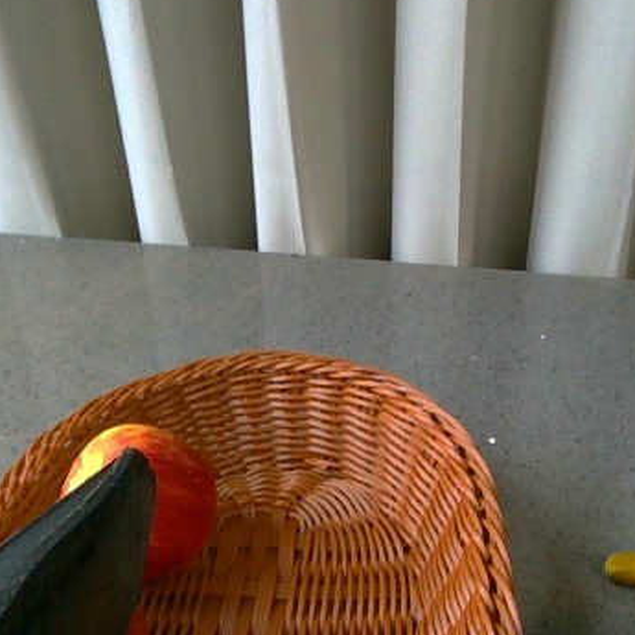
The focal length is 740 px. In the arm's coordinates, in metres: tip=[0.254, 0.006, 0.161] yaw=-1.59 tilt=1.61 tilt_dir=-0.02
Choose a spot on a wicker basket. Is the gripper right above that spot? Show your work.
Wicker basket: at (345, 615)
Where the gripper would land: below the image
Offset right in the image ≈ -0.017 m
Offset up in the image ≈ 0.161 m
Image right, in the arm's axes = (cos(yaw), sin(yaw)) = (cos(-1.59), sin(-1.59)) = (-0.019, -1.000)
Image up, in the arm's axes = (-sin(yaw), cos(yaw)) = (1.000, -0.019)
Move = offset right * image right + offset up * image up = -0.017 * (-0.019, -1.000) + 0.161 * (1.000, -0.019) = (0.161, 0.014) m
Goal = tip + move = (0.254, 0.006) + (0.161, 0.014) = (0.415, 0.020) m
Distance to move = sqrt(0.161^2 + 0.014^2) = 0.162 m
Lined up (within 0.02 m)? 0.162 >= 0.02, so no
